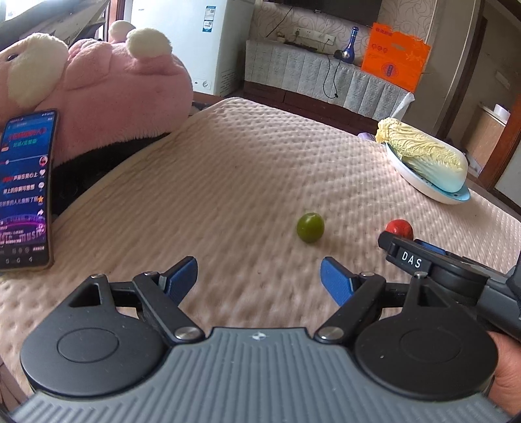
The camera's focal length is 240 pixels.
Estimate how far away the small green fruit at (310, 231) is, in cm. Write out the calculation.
Physical span ≈ 2.9 cm
Endpoints: (310, 212), (310, 243)
Span in pixels = 243 - 212 = 31 px
Distance = focal length * physical span / span in pixels = 240 * 2.9 / 31 = 22.5 cm
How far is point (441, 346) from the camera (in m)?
0.043
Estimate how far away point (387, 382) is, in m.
0.037
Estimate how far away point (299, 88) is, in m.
1.572
